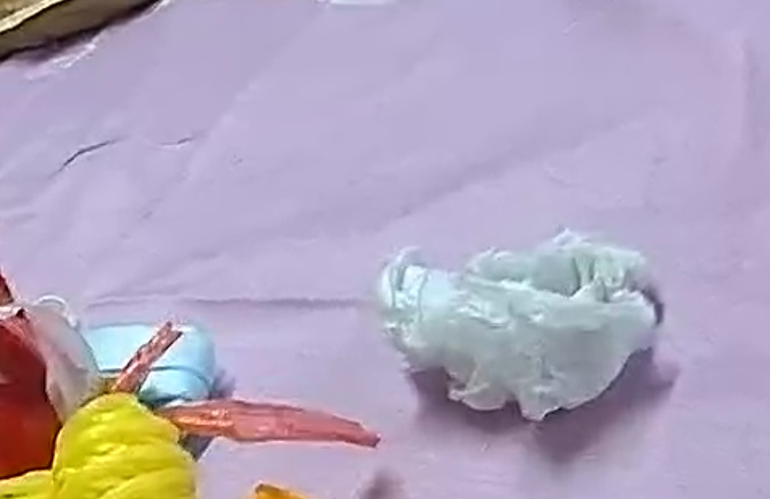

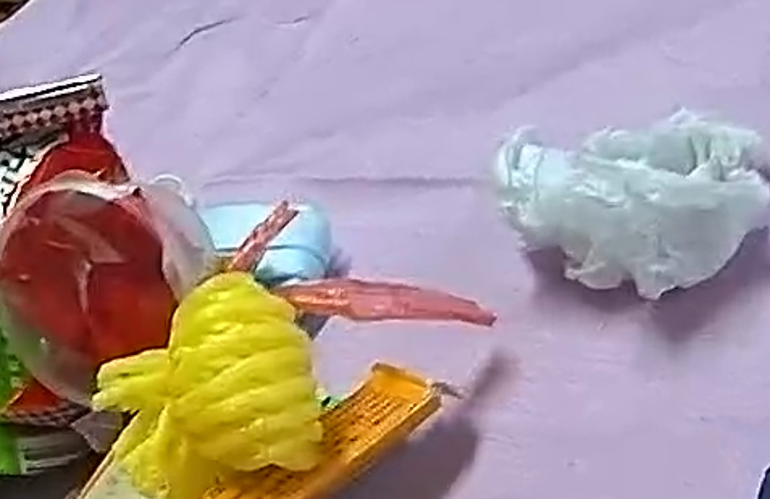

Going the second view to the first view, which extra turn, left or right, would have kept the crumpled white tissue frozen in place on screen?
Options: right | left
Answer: left
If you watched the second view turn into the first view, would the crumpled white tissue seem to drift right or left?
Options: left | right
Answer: left
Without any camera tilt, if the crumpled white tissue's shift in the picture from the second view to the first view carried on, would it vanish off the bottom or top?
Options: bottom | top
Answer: bottom
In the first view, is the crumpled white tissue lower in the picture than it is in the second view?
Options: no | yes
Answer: yes
